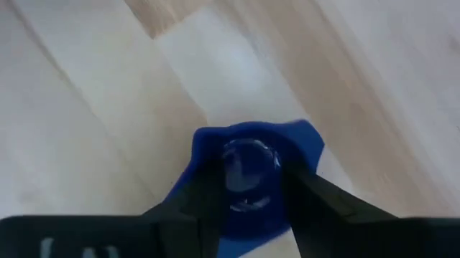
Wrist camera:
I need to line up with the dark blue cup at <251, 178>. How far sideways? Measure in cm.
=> 0.3 left
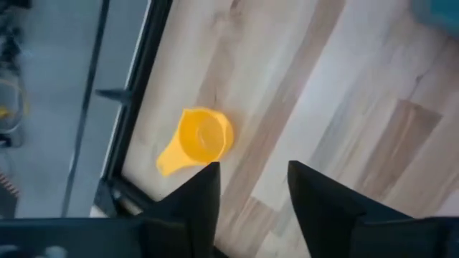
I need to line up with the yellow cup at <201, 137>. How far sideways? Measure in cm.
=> 5.2 left
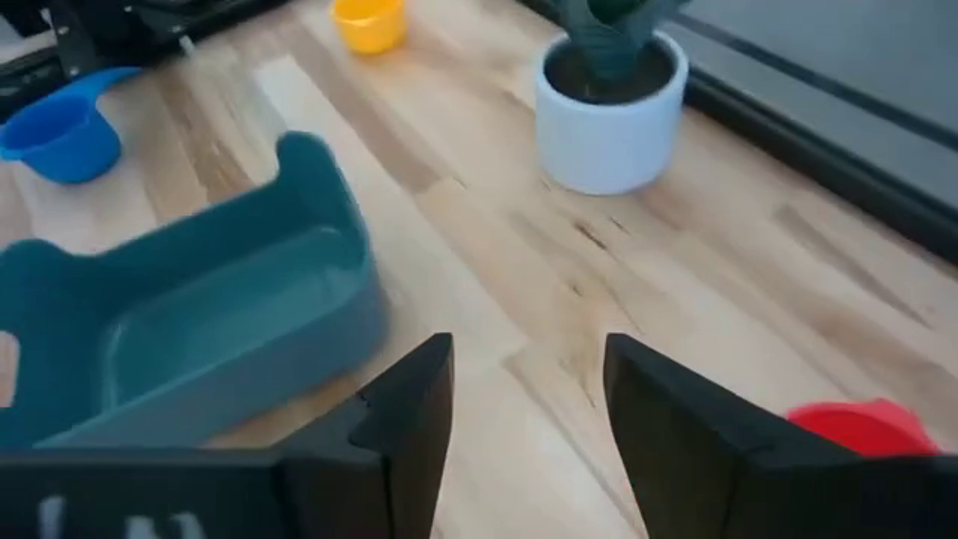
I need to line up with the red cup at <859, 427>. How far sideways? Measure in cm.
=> 14.7 right
